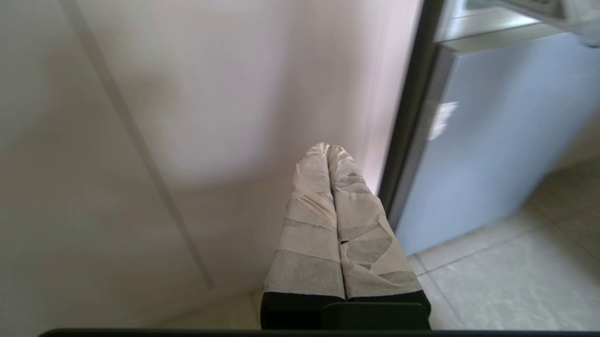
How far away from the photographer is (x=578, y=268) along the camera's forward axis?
1.050 m

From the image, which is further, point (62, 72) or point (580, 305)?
point (580, 305)

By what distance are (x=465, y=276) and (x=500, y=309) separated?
0.437ft

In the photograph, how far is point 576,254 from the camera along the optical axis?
1.085 meters

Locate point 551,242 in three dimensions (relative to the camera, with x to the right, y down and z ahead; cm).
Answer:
(93.3, 26.0, 112.2)

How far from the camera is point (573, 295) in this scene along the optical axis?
99.2cm

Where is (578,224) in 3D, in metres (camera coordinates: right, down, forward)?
(1.072, 0.201, 1.167)

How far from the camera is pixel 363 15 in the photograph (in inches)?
16.04

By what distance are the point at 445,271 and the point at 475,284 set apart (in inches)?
3.96

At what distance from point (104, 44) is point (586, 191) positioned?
171.5cm

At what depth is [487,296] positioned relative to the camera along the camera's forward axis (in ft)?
3.291

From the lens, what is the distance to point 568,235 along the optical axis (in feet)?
3.737

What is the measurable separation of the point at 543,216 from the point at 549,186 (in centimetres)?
18.5

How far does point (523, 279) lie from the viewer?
103.5 cm

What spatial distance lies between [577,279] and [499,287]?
10.62 inches

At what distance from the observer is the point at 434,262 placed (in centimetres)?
109.7

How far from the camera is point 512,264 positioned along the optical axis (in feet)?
3.524

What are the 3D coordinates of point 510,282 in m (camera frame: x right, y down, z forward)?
(0.715, 0.376, 1.030)

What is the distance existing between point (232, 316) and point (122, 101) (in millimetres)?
740
